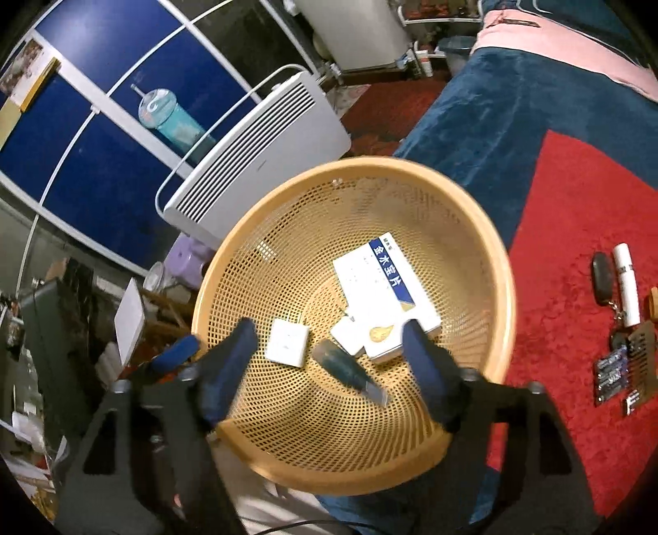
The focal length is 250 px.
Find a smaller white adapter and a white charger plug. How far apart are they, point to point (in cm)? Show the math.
Smaller white adapter: pixel (348, 336), depth ≈ 23.5 cm
White charger plug: pixel (287, 343), depth ≈ 25.6 cm
Difference in the image plane ≈ 6.3 cm
Depth difference = 25.6 - 23.5 = 2.1 cm
Distance = √(difference in the image plane² + depth difference²) = √(6.3² + 2.1²) = 6.6 cm
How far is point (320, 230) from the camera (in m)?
0.274
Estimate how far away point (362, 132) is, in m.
1.175
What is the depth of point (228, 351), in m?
0.093
